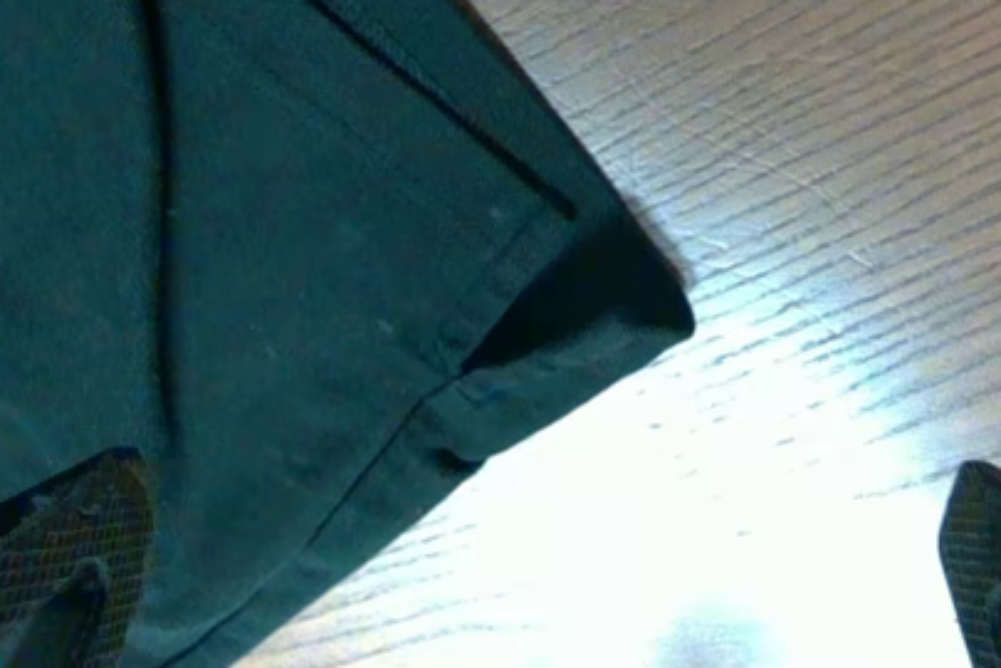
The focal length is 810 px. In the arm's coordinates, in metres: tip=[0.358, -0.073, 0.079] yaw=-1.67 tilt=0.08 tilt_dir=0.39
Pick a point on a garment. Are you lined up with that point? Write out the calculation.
Garment: pixel (196, 216)
Where the gripper would land: (565, 248)
Error right in the image ≈ -0.084 m
Error up in the image ≈ 0.004 m
Image right, in the arm's axes = (cos(yaw), sin(yaw)) = (cos(-1.67), sin(-1.67)) = (-0.099, -0.995)
Image up, in the arm's axes = (-sin(yaw), cos(yaw)) = (0.995, -0.099)
Move = error right × image right + error up × image up = -0.084 × (-0.099, -0.995) + 0.004 × (0.995, -0.099) = (0.012, 0.083) m
Target = tip + move = (0.358, -0.073) + (0.012, 0.083) = (0.370, 0.010) m
Distance to move = √(0.012² + 0.083²) = 0.084 m
Lined up (within 0.02 m)? 0.084 ≥ 0.02, so no
